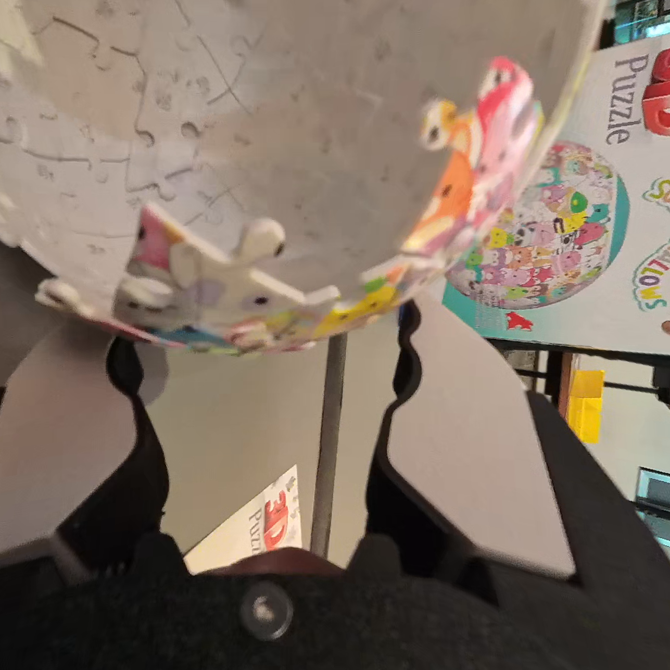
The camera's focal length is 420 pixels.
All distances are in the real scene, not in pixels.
Straight-line distance, the spot at pixel (52, 389) to the spot at pixel (27, 413): 0.7 centimeters.
Measured from the camera, the farther of the spot at pixel (52, 389) and the spot at pixel (225, 447) is the spot at pixel (225, 447).
The picture puts the spot at pixel (26, 107) at a depth of 8.9 centimeters.
Of the spot at pixel (338, 285) and the spot at pixel (501, 430), nearest the camera position is the spot at pixel (338, 285).
The camera is separated from the spot at pixel (391, 443) by 7.8 centimeters.
